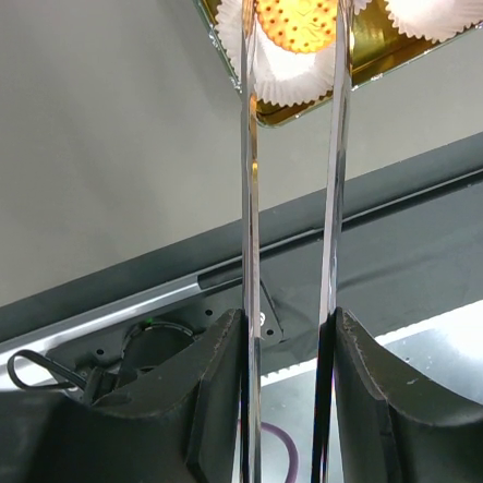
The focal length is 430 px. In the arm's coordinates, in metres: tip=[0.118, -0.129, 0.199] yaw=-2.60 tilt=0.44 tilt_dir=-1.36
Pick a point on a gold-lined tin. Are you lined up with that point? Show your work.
Gold-lined tin: at (384, 49)
Spot straight below the gripper: (252, 177)
Gap right in the picture ≈ 0.081 m
Gap up in the picture ≈ 0.086 m
Picture right, in the arm's axes = (cos(yaw), sin(yaw)) = (cos(-2.60), sin(-2.60)) = (-0.857, -0.516)
Picture up, in the arm's axes = (-sin(yaw), cos(yaw)) = (0.516, -0.857)
Move = gap right × picture right + gap up × picture up = 0.081 × (-0.857, -0.516) + 0.086 × (0.516, -0.857) = (-0.025, -0.115) m
New position = tip + move = (0.118, -0.129) + (-0.025, -0.115) = (0.093, -0.244) m
Distance to move = √((-0.025)² + (-0.115)²) = 0.118 m
Lined up (within 0.02 m)? 0.118 ≥ 0.02, so no
